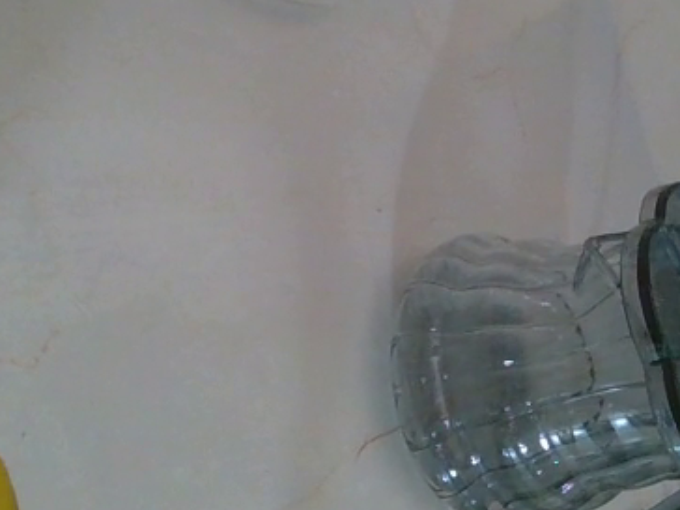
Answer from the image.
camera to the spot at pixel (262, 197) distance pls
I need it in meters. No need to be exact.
Approximately 0.24 m.

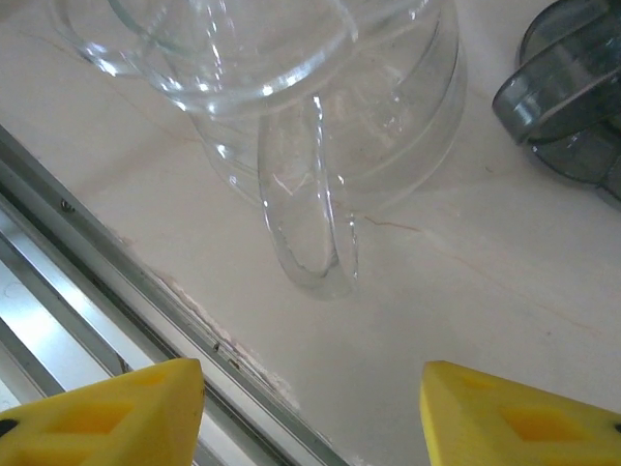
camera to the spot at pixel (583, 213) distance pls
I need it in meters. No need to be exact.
Approximately 0.15 m.

